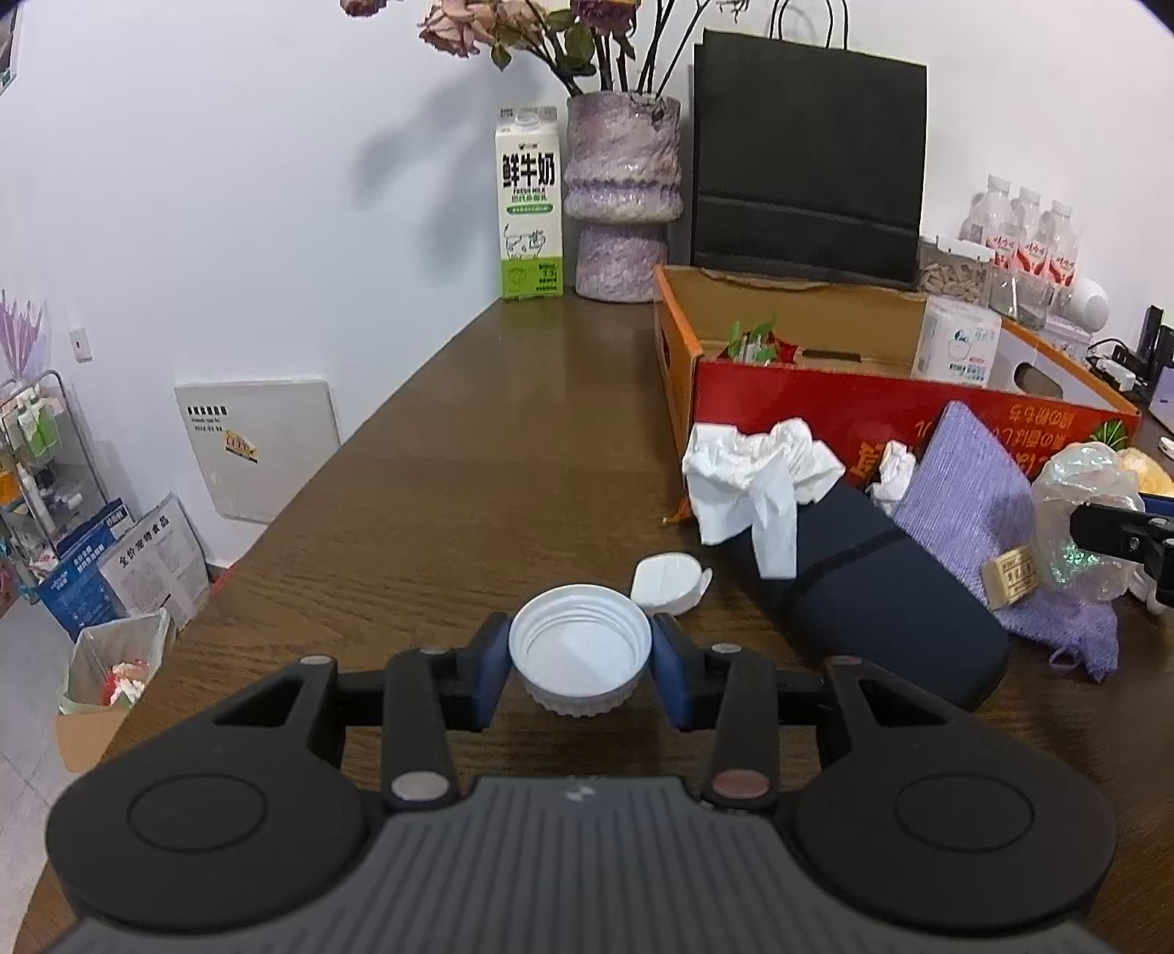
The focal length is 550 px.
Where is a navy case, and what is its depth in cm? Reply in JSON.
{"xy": [866, 588], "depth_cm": 17.7}
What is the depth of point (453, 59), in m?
0.55
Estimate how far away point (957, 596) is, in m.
0.17
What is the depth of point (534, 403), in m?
0.37
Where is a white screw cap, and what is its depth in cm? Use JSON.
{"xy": [580, 657], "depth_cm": 13.7}
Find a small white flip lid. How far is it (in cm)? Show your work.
Pixel: (668, 584)
Edge pixels: (632, 581), (708, 586)
Size in pixels = √((708 - 632)² + (586 - 581)²) = 76 px
Physical size ≈ 3.0 cm
Distance from the camera = focal length · physical size / size in pixels = 550 · 3.0 / 76 = 21.7 cm
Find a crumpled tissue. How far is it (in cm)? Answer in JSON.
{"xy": [756, 478], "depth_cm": 19.3}
